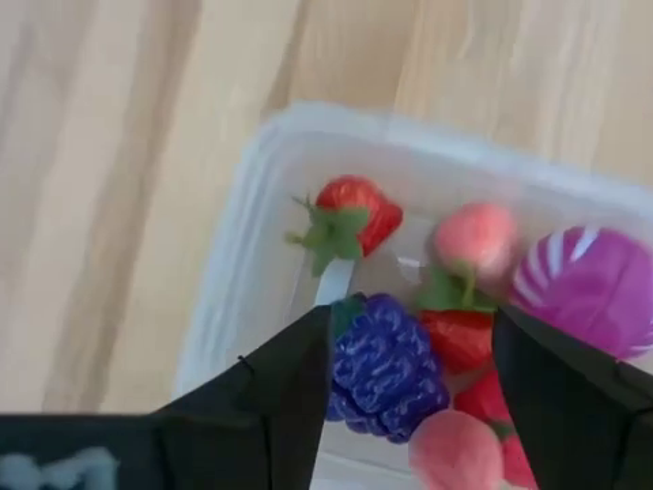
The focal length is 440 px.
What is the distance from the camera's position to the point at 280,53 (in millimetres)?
199

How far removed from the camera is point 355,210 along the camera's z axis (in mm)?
160

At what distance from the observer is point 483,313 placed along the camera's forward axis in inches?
6.24

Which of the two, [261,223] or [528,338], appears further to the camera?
[261,223]

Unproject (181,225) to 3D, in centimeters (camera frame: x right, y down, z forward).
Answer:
(-6.2, -0.8, 19.8)

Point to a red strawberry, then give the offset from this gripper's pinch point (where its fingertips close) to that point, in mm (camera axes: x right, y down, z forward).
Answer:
(348,215), offset (-13, -30, 53)

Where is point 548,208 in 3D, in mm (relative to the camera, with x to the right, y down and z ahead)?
(82, -13, 155)

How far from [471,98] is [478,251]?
7.5 cm

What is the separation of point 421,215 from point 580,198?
6.4cm

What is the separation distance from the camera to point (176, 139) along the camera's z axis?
20.0 cm

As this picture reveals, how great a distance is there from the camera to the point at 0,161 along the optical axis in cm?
20.5

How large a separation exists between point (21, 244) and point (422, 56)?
194 mm

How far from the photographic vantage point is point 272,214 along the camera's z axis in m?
0.157

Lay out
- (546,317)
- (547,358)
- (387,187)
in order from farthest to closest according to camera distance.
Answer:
1. (387,187)
2. (546,317)
3. (547,358)

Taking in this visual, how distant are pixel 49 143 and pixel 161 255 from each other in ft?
0.228

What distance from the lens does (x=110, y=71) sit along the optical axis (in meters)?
0.204

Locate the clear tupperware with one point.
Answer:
(252, 204)

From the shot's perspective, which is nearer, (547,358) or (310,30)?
(547,358)

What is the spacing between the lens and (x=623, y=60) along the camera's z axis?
0.187 metres
